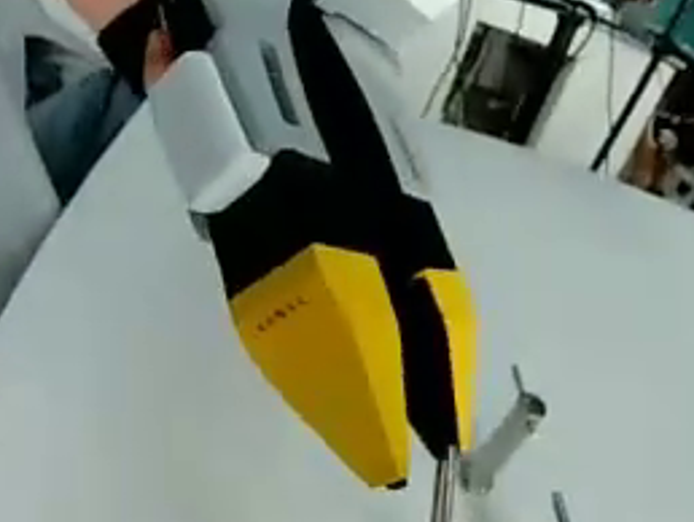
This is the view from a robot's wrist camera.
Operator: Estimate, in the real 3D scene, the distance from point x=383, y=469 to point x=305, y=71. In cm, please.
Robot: 11.4
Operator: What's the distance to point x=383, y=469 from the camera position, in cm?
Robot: 10.8
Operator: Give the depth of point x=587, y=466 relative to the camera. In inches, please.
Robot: 11.1
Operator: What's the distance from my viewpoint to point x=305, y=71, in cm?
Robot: 16.4
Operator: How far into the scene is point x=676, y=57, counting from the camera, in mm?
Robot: 1550
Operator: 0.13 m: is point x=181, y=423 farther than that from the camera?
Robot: Yes
